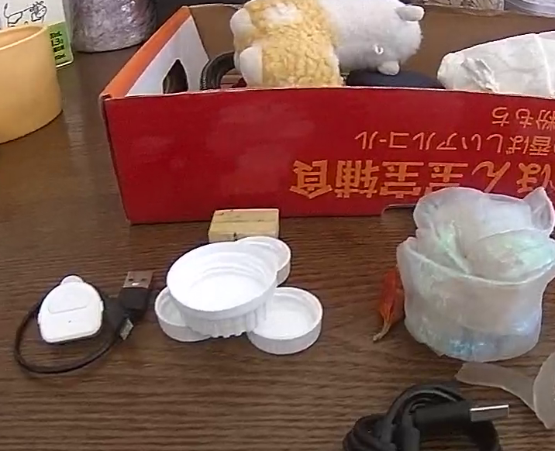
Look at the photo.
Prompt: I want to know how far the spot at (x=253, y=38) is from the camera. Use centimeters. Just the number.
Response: 33.2

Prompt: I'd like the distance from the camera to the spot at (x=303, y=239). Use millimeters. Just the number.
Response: 276

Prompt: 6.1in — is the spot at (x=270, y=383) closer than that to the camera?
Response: No.

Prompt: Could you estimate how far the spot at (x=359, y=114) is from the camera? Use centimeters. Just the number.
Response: 25.7

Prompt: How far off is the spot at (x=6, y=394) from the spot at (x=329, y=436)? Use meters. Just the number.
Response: 0.127

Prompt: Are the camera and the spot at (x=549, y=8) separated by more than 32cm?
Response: Yes.

